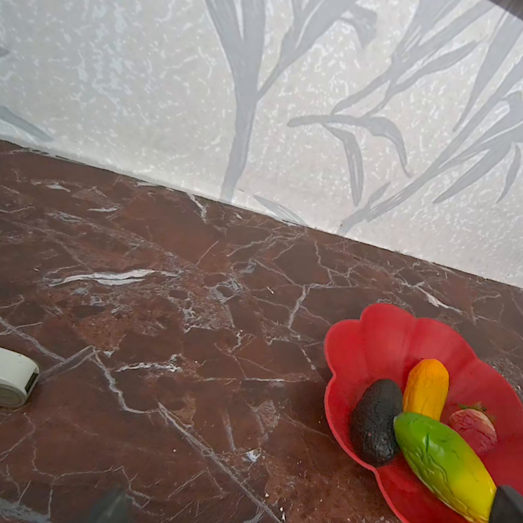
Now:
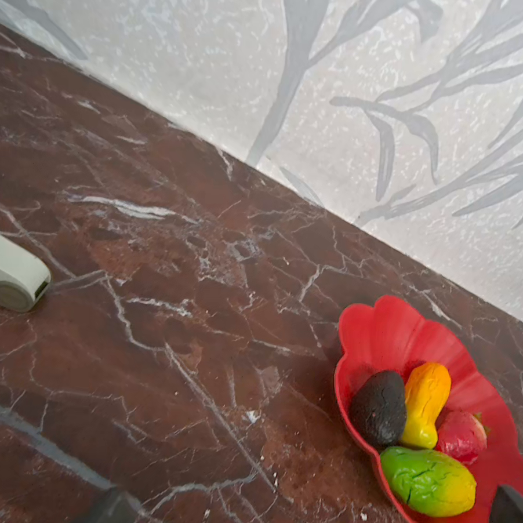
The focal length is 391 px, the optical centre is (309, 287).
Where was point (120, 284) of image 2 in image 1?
[108, 356]
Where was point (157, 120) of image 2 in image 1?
[126, 182]
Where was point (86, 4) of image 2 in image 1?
[40, 92]
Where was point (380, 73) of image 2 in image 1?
[330, 86]
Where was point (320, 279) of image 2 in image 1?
[307, 300]
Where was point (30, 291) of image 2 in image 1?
[20, 388]
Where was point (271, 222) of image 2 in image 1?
[251, 255]
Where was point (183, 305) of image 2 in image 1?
[172, 361]
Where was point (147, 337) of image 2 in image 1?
[140, 401]
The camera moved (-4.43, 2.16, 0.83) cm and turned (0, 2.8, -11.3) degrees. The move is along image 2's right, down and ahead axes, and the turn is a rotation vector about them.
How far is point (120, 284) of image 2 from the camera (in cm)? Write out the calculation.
Same point in image 1: (108, 356)
Lens distortion: small
Corrected for the turn = (108, 356) rotated by (0, -2.8, 11.3) degrees = (73, 314)
Disparity in x = 73 - 120 = -47 px
Pixels from centre = 73 - 309 = -236 px
Depth = (focal length × move right - pixels from centre × move ahead) / disparity = (391 × (-4.43) - (-236) × 0.83) / (-47) = (-1732.13 - (-195.88)) / (-47) = -1536.25 / (-47) = 32.7 cm
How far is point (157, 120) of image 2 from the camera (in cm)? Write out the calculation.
Same point in image 1: (126, 182)
Lens distortion: small, but non-square pixels can throw off triangulation
Estimated depth ≈ 51.0 cm
